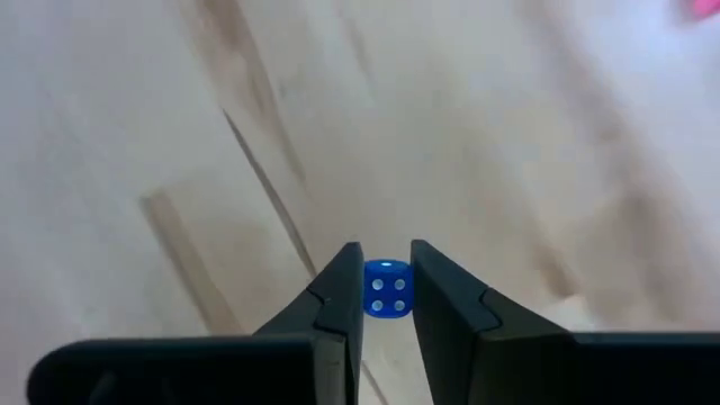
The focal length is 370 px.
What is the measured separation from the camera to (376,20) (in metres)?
0.139

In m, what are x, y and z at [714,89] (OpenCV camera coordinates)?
(0.142, -0.044, 0.145)

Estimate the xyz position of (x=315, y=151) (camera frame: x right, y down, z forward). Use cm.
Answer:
(-1.6, -1.9, 13.9)

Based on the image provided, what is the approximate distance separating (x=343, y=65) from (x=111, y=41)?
87 millimetres

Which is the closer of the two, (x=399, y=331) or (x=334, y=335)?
(x=334, y=335)

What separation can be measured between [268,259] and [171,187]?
45mm

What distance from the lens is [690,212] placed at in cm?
14.5

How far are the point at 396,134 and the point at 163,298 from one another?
0.352 feet

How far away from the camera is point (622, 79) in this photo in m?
0.143

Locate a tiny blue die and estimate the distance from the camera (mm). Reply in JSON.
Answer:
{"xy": [387, 288], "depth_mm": 101}

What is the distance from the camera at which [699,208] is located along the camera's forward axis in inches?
5.69

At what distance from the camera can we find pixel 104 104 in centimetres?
13.5

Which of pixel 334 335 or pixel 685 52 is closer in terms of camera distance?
pixel 334 335

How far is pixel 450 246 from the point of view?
14.1cm

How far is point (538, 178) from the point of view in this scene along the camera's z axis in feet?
0.466

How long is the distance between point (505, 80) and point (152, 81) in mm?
134

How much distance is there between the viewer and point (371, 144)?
13.9 centimetres
